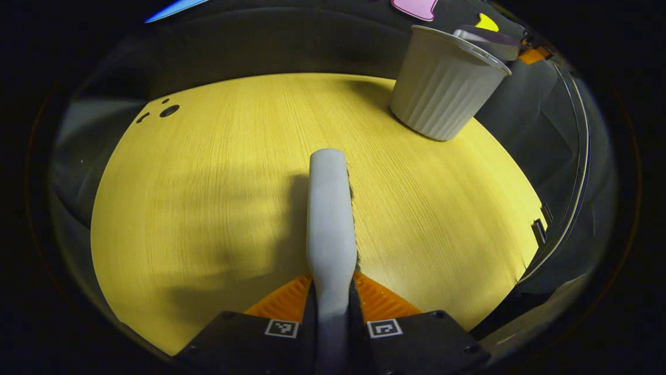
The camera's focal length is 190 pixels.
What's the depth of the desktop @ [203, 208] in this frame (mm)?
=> roughly 182 millimeters
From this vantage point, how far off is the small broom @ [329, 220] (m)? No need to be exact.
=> roughly 0.13 meters
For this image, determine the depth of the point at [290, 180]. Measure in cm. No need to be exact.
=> roughly 23 centimeters
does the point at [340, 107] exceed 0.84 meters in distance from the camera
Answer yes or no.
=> no
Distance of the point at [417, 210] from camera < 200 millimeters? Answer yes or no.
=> no
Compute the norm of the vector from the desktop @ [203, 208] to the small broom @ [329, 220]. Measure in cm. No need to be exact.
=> roughly 16 centimeters
